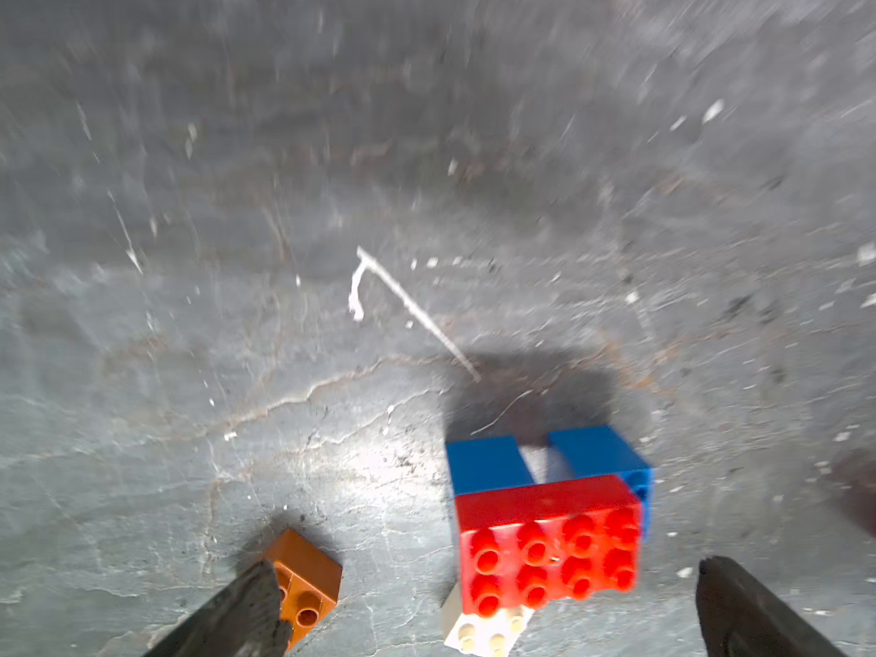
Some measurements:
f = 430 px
In the direction the gripper is pointing, how far off is the small blue brick at (x=488, y=466)? Answer in centimeters. Write numbers in words.

seven centimetres

left or right of the jaws: the orange brick at (x=309, y=573)

left

From the fingertips, how far forward (along the gripper axis) is the orange brick at (x=309, y=573)? Answer in centimeters. Write numbers in words.

six centimetres

Does the direction the gripper faces take it within 1.3 centimetres of the small blue brick at (x=488, y=466)? (Y/N)

N

